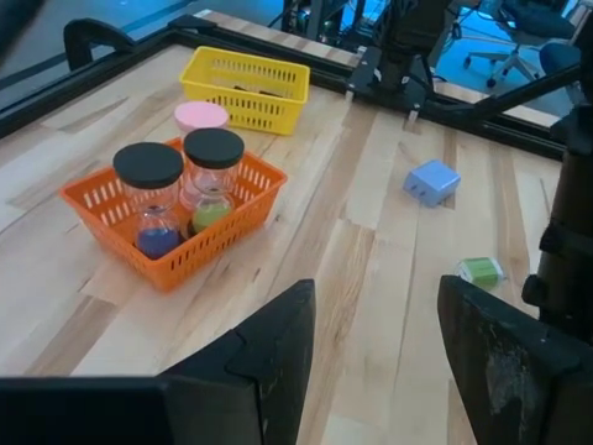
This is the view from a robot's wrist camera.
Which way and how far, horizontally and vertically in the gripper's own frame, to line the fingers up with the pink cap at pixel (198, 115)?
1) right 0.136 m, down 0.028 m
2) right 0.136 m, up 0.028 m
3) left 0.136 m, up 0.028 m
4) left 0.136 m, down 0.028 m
3) left 0.136 m, up 0.028 m
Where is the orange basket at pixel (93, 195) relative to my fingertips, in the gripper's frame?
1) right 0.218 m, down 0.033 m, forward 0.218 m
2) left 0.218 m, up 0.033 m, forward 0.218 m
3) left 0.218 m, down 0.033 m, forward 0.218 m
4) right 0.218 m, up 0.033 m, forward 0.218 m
3) left 0.218 m, down 0.033 m, forward 0.218 m
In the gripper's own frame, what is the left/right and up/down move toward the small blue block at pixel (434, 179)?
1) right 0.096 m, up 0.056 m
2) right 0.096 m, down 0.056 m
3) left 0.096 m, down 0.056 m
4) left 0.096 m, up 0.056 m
2) right 0.096 m, down 0.056 m
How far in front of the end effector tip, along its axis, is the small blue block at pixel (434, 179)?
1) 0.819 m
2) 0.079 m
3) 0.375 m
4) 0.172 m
3) 0.375 m
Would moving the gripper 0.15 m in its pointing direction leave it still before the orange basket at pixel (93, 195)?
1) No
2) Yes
2) Yes
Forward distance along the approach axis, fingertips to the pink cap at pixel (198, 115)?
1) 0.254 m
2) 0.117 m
1) 0.254 m
